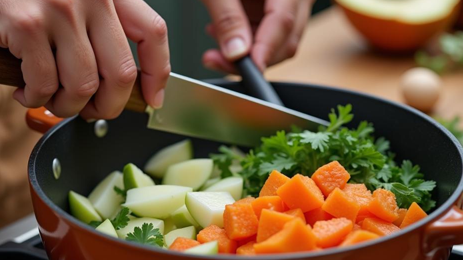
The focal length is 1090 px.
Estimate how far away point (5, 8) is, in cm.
66.0
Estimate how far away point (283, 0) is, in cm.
93.4
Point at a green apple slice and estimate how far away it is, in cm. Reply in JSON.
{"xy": [156, 200], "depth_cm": 73.8}
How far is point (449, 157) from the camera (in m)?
0.729
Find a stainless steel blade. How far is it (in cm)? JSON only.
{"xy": [221, 114], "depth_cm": 81.2}
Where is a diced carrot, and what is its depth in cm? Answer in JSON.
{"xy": [289, 239], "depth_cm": 61.2}
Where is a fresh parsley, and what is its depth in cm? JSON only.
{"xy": [327, 150], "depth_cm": 76.0}
